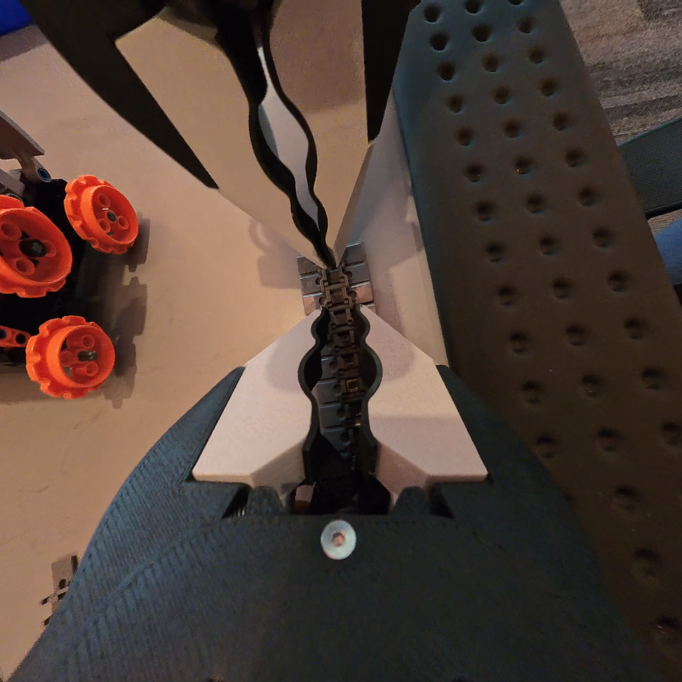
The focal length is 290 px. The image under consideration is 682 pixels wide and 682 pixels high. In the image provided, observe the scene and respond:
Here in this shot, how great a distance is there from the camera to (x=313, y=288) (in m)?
0.159

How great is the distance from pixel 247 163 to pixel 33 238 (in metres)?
0.111

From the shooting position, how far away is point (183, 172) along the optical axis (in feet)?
0.615

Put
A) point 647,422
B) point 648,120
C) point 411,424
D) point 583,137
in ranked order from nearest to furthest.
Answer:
point 411,424
point 647,422
point 583,137
point 648,120

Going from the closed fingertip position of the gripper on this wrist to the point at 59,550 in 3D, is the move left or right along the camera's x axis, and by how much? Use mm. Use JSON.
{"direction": "left", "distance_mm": 146}

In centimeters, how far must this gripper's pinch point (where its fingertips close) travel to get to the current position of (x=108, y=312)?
14.3

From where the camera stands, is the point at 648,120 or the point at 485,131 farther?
the point at 648,120

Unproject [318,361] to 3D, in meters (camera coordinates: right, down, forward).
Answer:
(-0.008, 0.008, 0.106)

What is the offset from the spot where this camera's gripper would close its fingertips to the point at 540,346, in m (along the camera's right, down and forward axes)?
(0.087, 0.018, -0.027)

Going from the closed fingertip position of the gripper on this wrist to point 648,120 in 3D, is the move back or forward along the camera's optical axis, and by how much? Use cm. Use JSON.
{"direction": "forward", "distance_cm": 82.4}

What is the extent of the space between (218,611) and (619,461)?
0.146 metres

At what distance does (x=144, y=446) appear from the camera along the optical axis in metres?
0.155

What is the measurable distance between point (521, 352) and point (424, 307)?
0.164ft

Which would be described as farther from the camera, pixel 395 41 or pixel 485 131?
pixel 485 131

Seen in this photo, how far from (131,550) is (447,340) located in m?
0.135

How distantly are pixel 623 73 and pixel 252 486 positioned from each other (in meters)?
1.710

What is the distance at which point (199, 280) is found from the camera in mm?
171

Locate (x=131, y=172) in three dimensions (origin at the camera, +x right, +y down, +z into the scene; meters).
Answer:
(-0.140, -0.113, 0.192)

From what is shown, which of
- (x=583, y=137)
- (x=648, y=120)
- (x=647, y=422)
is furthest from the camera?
(x=648, y=120)

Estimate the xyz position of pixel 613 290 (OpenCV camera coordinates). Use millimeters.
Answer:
(120, -22, 126)

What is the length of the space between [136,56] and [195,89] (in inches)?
0.54

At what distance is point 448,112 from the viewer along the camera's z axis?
15.1 centimetres

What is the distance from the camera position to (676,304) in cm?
12.2

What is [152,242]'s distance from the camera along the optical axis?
18.0cm

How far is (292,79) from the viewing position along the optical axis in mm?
80

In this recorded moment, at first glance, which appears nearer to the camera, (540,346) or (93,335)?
(540,346)

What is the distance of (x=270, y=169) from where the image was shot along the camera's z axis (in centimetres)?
10.2
